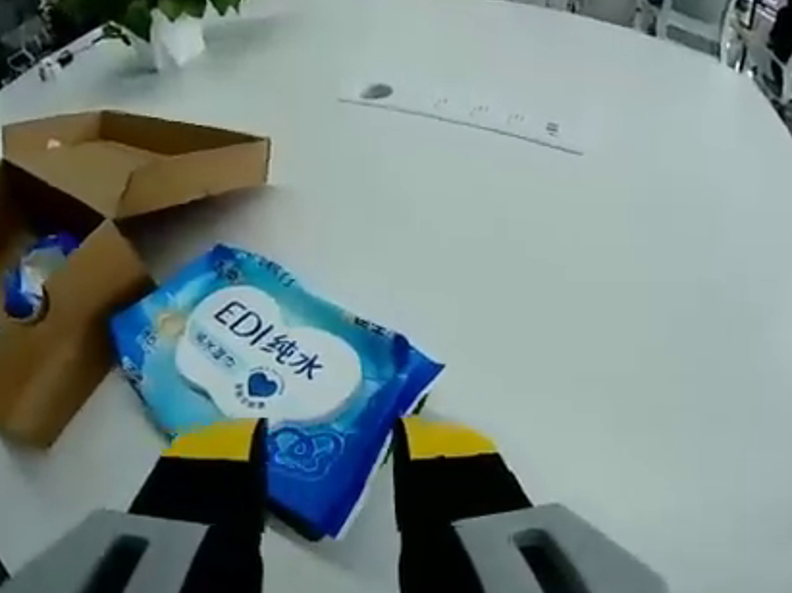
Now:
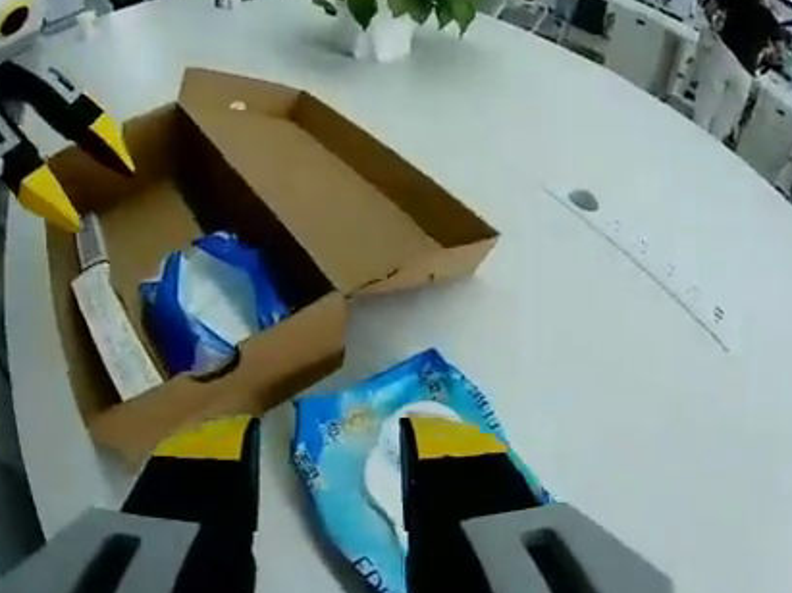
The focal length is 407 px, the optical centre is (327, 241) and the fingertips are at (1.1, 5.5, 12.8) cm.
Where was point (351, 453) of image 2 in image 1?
[168, 352]
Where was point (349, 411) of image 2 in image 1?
[158, 317]
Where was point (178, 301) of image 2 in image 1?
[20, 291]
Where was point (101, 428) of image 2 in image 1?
out of view
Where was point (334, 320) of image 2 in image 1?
[119, 245]
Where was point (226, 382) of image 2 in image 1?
[52, 321]
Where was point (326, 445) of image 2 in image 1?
[147, 353]
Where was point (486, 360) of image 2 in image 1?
[293, 245]
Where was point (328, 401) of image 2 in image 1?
[135, 313]
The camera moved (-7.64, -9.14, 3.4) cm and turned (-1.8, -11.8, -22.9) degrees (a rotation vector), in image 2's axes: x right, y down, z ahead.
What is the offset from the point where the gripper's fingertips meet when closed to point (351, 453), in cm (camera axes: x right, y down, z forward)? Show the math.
In image 1: (168, 352)
Lens distortion: too large to triangulate
Depth by eye ≈ 19.9 cm
Right of the camera ≈ 1.3 cm
Down from the camera ≈ 11.5 cm
From the fingertips = (right, down, depth) - fingertips = (1.3, 11.5, 19.9) - (1.1, 5.5, 12.8) = (0.2, 6.0, 7.1) cm
Between the fingers? no
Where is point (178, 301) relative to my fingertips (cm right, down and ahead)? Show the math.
In image 1: (20, 291)
Lens distortion: too large to triangulate
Depth by eye ≈ 24.8 cm
Right of the camera ≈ -9.7 cm
Down from the camera ≈ 3.9 cm
From the fingertips = (right, down, depth) - fingertips = (-9.7, 3.9, 24.8) - (1.1, 5.5, 12.8) = (-10.8, -1.6, 12.0) cm
Between the fingers? no
